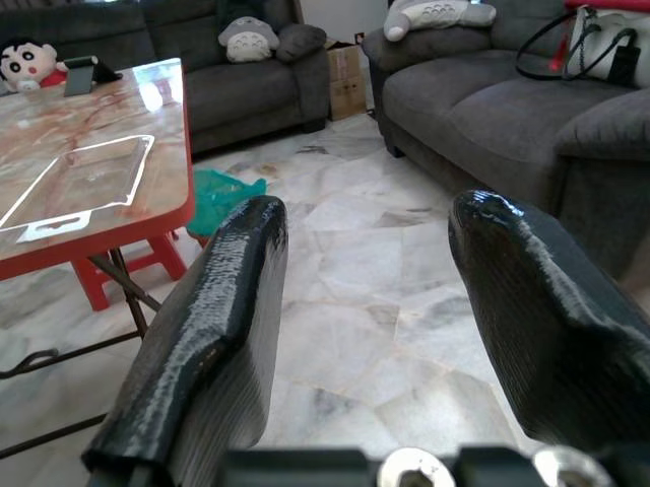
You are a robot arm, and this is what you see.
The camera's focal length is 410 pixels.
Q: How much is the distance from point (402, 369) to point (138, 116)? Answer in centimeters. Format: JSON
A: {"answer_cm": 81.2}
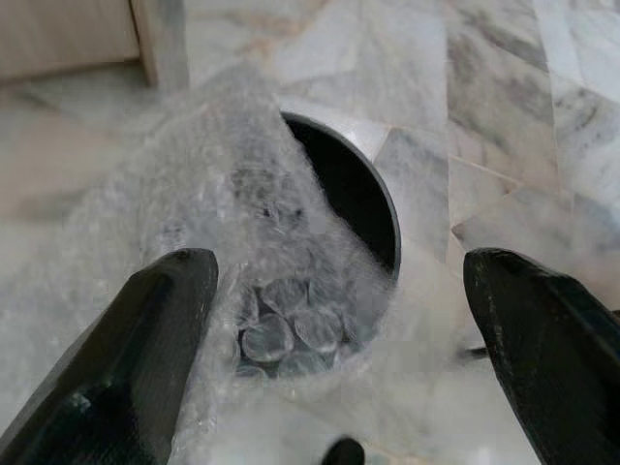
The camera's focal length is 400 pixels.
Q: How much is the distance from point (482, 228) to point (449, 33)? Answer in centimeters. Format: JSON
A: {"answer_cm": 47.2}
